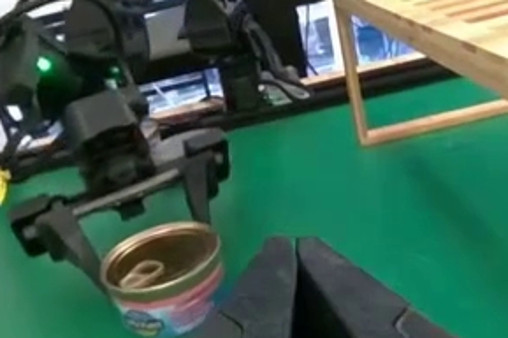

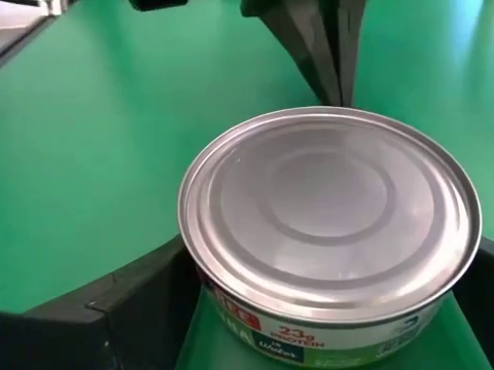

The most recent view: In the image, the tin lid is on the right.
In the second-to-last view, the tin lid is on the left.
